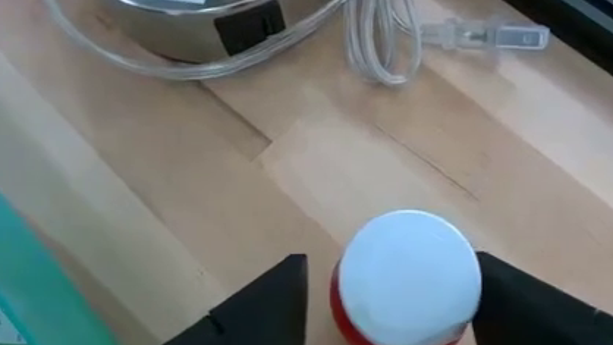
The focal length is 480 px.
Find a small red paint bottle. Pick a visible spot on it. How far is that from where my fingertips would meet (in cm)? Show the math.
Where the fingertips would meet: pixel (397, 277), depth ≈ 10.9 cm
Small red paint bottle: pixel (408, 295), depth ≈ 8.7 cm
Ahead = object depth − fingertip depth = 8.7 − 10.9 = -2.2 cm
Right of the fingertips ≈ 0.0 cm
Down from the fingertips ≈ 0.0 cm
Total distance = √(ahead² + right² + down²) = √((-2.2)² + 0.0² + 0.0²) = 2.2 cm
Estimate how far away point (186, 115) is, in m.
0.213
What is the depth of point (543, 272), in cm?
18.6
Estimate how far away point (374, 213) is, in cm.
19.6
